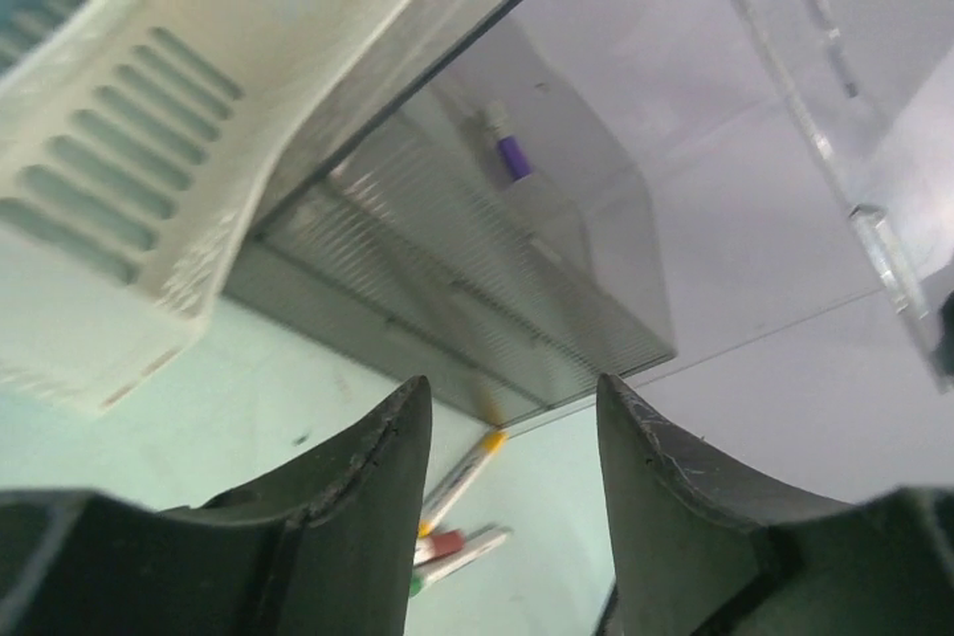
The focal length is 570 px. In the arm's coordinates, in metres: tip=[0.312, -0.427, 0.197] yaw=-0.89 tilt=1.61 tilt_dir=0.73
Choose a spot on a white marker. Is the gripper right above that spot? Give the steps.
White marker: pixel (451, 489)
Spot straight below the gripper: (172, 558)
Gap right in the picture ≈ 0.146 m
Gap up in the picture ≈ 0.084 m
Picture right, in the arm's axes = (cos(yaw), sin(yaw)) = (cos(-0.89), sin(-0.89)) = (0.629, -0.777)
Picture up, in the arm's axes = (-sin(yaw), cos(yaw)) = (0.777, 0.629)
Move = gap right × picture right + gap up × picture up = 0.146 × (0.629, -0.777) + 0.084 × (0.777, 0.629) = (0.157, -0.061) m
Goal = tip + move = (0.312, -0.427) + (0.157, -0.061) = (0.469, -0.488) m
Distance to move = √(0.157² + (-0.061)²) = 0.168 m
Lined up (within 0.02 m)? 0.168 ≥ 0.02, so no
